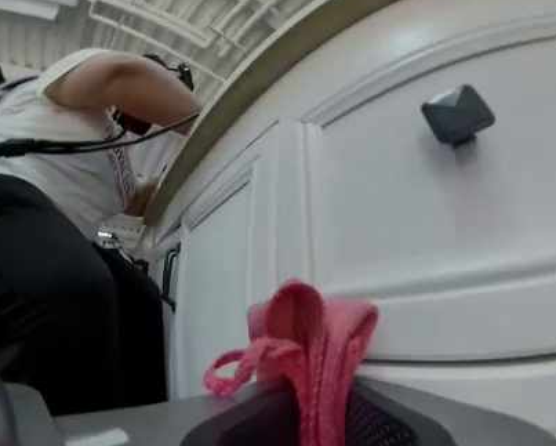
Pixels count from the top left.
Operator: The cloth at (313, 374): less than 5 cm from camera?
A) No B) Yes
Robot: A)
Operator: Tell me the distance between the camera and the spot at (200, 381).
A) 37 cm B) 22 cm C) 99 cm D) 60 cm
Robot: B)
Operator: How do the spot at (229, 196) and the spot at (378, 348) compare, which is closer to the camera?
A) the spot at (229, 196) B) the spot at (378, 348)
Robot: B)
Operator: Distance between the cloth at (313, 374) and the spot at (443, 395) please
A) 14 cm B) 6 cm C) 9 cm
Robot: B)
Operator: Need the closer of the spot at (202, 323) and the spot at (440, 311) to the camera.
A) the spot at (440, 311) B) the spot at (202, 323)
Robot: A)
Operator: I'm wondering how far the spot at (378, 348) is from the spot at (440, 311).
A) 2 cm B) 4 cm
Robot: B)
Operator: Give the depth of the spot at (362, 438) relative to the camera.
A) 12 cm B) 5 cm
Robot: B)
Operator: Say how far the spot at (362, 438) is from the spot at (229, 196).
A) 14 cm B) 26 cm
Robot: B)
